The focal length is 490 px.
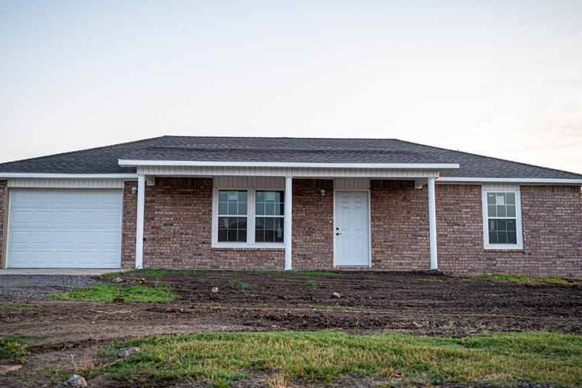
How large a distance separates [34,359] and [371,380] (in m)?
2.71

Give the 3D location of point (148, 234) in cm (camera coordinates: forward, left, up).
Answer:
(1364, 395, -112)

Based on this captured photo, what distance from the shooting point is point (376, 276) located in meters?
11.7

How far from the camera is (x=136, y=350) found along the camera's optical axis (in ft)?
14.0

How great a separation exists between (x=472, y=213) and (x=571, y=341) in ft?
31.2

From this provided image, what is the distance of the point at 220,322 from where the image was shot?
5.85m

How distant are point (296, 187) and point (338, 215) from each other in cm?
146

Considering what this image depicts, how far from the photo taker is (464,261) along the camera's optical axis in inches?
553

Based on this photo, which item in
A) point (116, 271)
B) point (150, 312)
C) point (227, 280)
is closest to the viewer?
point (150, 312)

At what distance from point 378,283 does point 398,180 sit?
4.79m

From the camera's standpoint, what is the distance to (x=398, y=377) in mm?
3787

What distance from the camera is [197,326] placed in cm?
554

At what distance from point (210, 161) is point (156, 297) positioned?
5.49 meters

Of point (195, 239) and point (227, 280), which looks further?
point (195, 239)

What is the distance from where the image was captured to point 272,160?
43.0 ft

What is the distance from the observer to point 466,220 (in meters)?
14.2

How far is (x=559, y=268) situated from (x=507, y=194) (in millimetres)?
2550

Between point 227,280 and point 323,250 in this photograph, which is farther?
point 323,250

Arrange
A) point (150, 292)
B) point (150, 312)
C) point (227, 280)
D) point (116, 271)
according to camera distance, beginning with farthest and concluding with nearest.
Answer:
point (116, 271), point (227, 280), point (150, 292), point (150, 312)

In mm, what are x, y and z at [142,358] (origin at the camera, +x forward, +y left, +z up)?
(4045, 1214, -1347)

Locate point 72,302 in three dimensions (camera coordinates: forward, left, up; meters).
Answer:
(6.99, 3.10, -1.54)

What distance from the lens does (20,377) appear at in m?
3.59

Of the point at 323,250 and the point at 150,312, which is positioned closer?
the point at 150,312
